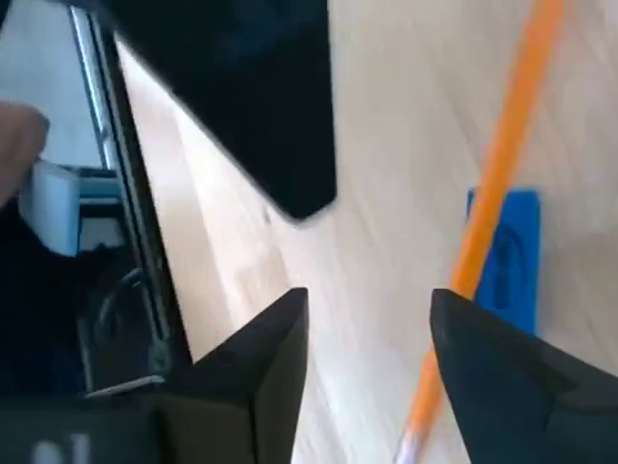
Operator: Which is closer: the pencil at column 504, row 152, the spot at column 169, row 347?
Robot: the pencil at column 504, row 152
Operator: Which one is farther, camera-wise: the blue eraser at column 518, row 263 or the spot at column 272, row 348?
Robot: the blue eraser at column 518, row 263
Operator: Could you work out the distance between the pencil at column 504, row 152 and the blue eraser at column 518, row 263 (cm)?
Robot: 3 centimeters
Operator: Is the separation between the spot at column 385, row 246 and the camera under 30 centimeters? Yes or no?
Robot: yes
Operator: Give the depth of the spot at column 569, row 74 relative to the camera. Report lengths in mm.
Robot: 114 millimeters
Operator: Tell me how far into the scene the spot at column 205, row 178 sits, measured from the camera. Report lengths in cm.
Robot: 24 centimeters
